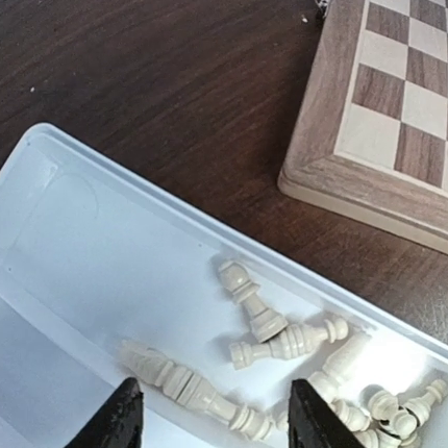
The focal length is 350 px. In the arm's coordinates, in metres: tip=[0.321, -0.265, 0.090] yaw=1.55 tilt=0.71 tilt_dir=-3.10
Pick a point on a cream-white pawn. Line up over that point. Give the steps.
Cream-white pawn: pixel (267, 323)
Spot straight below the gripper: (224, 362)
Offset right in the image ~ 0.021 m
Offset up in the image ~ 0.019 m
Image right, in the arm's axes = (cos(yaw), sin(yaw)) = (cos(1.55), sin(1.55)) = (0.021, 1.000)
Image up, in the arm's axes = (-sin(yaw), cos(yaw)) = (-1.000, 0.021)
Move = offset right * image right + offset up * image up = 0.021 * (0.021, 1.000) + 0.019 * (-1.000, 0.021) = (-0.019, 0.021) m
Target = tip + move = (0.321, -0.265) + (-0.019, 0.021) = (0.302, -0.244) m
Length of the move = sqrt((-0.019)**2 + 0.021**2) = 0.028 m
Lined up already (within 0.02 m)? 0.028 >= 0.02, so no
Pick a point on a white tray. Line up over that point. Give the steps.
White tray: pixel (79, 258)
Spot straight below the gripper: (224, 362)
Offset right in the image ~ -0.079 m
Offset up in the image ~ 0.052 m
Image right, in the arm's axes = (cos(yaw), sin(yaw)) = (cos(1.55), sin(1.55)) = (0.021, 1.000)
Image up, in the arm's axes = (-sin(yaw), cos(yaw)) = (-1.000, 0.021)
Move = offset right * image right + offset up * image up = -0.079 * (0.021, 1.000) + 0.052 * (-1.000, 0.021) = (-0.054, -0.078) m
Target = tip + move = (0.321, -0.265) + (-0.054, -0.078) = (0.267, -0.343) m
Length of the move = sqrt((-0.054)**2 + (-0.078)**2) = 0.095 m
Lined up already (within 0.02 m)? 0.095 >= 0.02, so no
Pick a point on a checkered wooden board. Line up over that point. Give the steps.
Checkered wooden board: pixel (436, 123)
Spot straight below the gripper: (224, 362)
Offset right in the image ~ 0.123 m
Offset up in the image ~ 0.121 m
Image right, in the arm's axes = (cos(yaw), sin(yaw)) = (cos(1.55), sin(1.55)) = (0.021, 1.000)
Image up, in the arm's axes = (-sin(yaw), cos(yaw)) = (-1.000, 0.021)
Move = offset right * image right + offset up * image up = 0.123 * (0.021, 1.000) + 0.121 * (-1.000, 0.021) = (-0.118, 0.126) m
Target = tip + move = (0.321, -0.265) + (-0.118, 0.126) = (0.203, -0.139) m
Length of the move = sqrt((-0.118)**2 + 0.126**2) = 0.173 m
Lined up already (within 0.02 m)? 0.173 >= 0.02, so no
